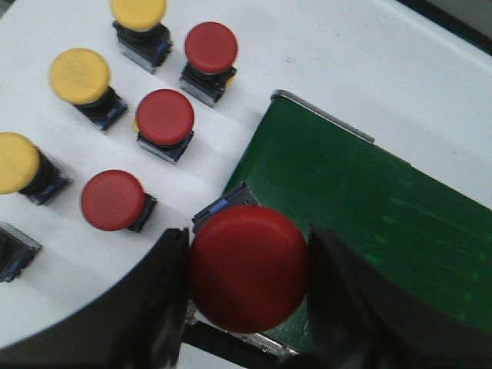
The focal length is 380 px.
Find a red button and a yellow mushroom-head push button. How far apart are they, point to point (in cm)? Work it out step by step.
Red button: at (248, 253), depth: about 10.8 cm
Yellow mushroom-head push button: at (79, 74), depth: about 24.8 cm
Offset in the image plane: about 13.8 cm
Depth offset = 24.8 - 10.8 = 14.0 cm
Distance = sqrt(offset in the image plane^2 + depth offset^2) = sqrt(13.8^2 + 14.0^2) = 19.7 cm
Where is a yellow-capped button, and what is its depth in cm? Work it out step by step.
Position in the image: (135, 14)
Opposite edges: (114, 15), (163, 15)
Apparent span = 163 - 114 = 49 px
Real span: about 3.2 cm
Distance = focal length * real span / apparent span = 380 * 3.2 / 49 = 24.8 cm
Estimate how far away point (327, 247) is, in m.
0.097
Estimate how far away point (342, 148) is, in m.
0.273
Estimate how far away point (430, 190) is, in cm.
27.8
